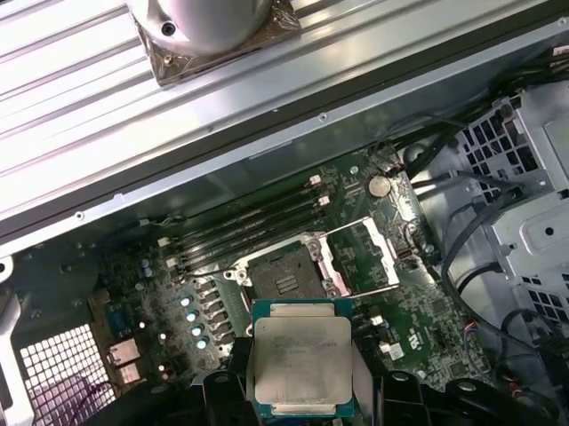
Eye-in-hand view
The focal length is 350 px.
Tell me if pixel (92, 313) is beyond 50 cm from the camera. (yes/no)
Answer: No
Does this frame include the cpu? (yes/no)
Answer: Yes
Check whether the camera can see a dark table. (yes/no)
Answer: No
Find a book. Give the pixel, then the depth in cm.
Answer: I don't see a book.
